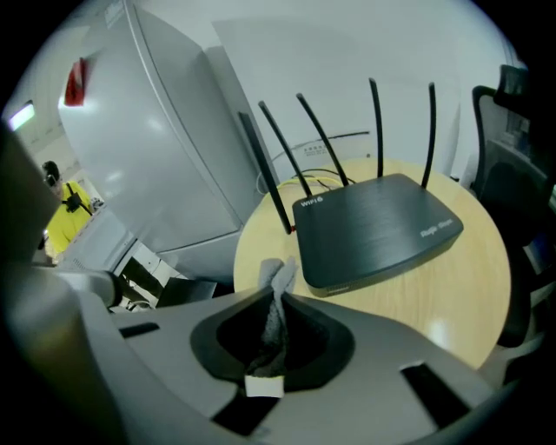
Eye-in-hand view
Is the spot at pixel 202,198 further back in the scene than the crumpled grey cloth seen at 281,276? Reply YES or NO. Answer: YES
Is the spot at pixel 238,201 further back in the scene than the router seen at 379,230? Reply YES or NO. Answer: YES
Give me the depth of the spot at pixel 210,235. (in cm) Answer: 39.7 cm
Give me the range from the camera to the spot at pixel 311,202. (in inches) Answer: 9.4 in
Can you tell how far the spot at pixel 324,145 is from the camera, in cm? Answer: 43.9 cm
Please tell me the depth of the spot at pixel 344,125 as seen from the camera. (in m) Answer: 0.385 m
